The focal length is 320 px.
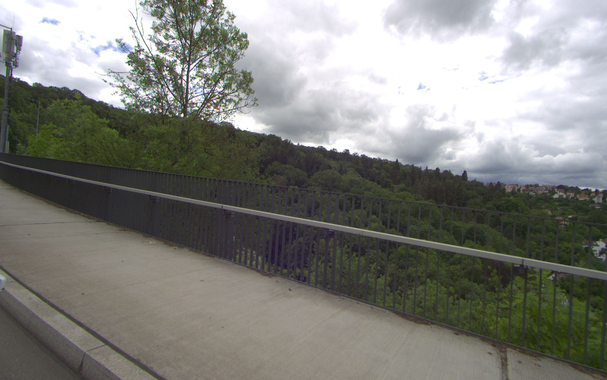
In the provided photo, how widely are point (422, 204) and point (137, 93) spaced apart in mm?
9900

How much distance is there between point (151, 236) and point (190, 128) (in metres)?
3.09

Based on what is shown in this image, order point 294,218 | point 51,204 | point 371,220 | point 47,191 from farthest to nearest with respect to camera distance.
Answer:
point 47,191
point 51,204
point 294,218
point 371,220

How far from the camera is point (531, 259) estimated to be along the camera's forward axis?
10.2ft

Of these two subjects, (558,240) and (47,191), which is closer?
(558,240)

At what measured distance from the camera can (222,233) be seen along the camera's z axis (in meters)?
5.39

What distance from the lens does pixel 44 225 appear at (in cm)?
652

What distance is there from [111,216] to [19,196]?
580 cm

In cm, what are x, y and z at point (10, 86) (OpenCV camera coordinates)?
(-2088, -711, 2278)

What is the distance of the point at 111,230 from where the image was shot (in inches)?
266

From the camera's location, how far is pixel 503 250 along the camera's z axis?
127 inches

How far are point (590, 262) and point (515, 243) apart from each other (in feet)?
2.00

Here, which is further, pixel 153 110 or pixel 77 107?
pixel 77 107

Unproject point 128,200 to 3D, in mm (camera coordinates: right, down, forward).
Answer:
(-3900, 233, 7055)

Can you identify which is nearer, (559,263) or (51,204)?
(559,263)

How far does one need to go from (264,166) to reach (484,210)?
9.75 m

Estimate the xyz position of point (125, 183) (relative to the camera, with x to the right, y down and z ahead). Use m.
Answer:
(-4.03, -0.13, 7.17)

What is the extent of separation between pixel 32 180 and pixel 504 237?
14.3 m

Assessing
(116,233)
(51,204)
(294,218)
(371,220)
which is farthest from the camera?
(51,204)

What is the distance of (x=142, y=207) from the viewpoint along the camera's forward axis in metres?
6.73

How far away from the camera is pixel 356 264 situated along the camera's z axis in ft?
115

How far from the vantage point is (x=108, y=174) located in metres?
7.64

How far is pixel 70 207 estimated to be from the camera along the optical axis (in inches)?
348
